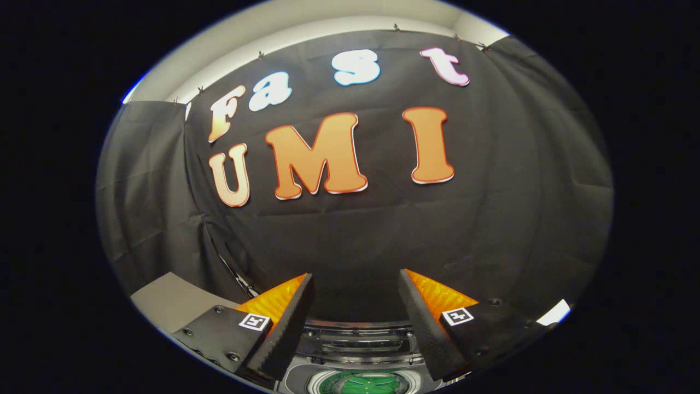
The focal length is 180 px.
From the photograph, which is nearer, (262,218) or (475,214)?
(475,214)

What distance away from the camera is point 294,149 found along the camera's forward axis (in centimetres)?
71.8

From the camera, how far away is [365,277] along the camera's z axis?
0.757 meters

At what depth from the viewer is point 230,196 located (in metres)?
0.824

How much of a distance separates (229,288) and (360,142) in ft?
4.207

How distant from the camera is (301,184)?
742mm

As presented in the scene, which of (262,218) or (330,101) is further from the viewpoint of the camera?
(262,218)

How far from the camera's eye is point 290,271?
834mm

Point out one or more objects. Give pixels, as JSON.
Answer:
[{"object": "washing machine", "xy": [363, 350]}]

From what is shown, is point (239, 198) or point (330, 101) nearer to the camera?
point (330, 101)

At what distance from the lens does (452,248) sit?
2.210 feet

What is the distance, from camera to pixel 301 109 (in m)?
0.696

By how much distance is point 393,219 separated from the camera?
69.7cm

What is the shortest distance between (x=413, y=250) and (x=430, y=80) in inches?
35.61

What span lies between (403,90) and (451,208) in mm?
626

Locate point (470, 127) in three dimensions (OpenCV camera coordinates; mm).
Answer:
(507, -385, 598)

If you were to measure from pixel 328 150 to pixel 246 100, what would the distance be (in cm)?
69.3

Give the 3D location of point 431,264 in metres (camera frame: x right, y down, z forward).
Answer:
(0.333, 0.300, 0.697)
